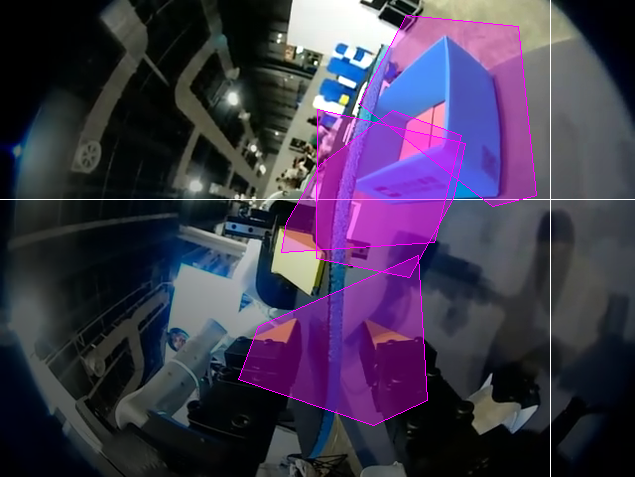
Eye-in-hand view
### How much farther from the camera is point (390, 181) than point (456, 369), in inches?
6.2

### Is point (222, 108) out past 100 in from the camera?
Yes.

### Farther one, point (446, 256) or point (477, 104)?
point (446, 256)

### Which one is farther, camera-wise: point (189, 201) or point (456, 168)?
point (189, 201)

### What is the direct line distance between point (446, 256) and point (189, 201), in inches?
272.0

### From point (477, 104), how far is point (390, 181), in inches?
9.2

